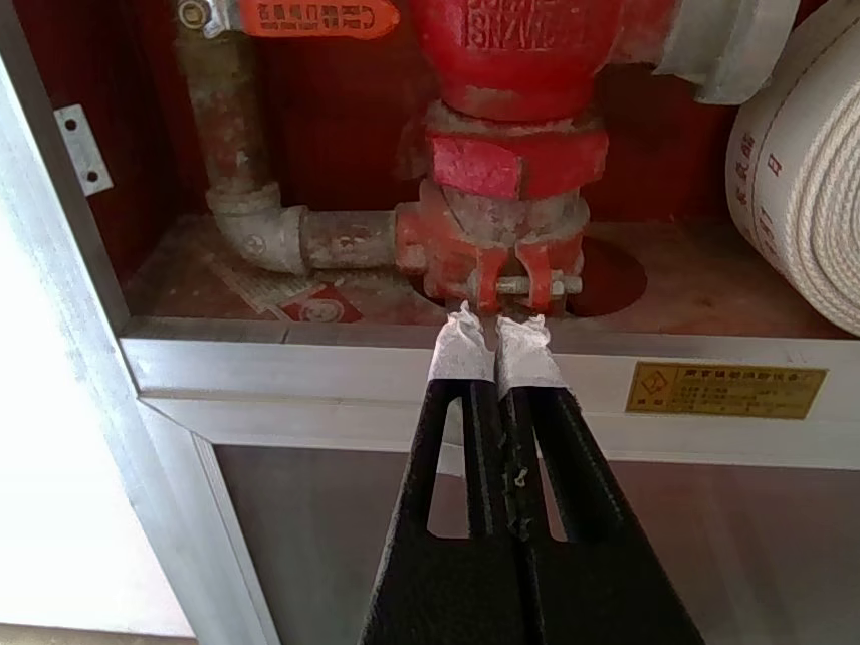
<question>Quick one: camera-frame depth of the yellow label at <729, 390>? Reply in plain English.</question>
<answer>I'd say 0.334 metres.</answer>
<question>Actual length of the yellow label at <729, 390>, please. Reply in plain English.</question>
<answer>About 0.092 metres.</answer>
